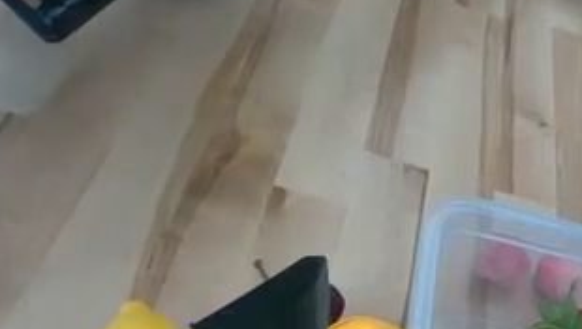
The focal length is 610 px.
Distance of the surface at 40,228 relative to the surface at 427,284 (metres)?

0.19m

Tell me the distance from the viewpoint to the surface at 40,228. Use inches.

13in

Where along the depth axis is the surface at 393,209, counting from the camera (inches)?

14in

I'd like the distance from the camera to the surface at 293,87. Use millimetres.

403mm

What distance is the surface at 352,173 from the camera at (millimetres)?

365mm

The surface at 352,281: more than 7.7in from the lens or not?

yes

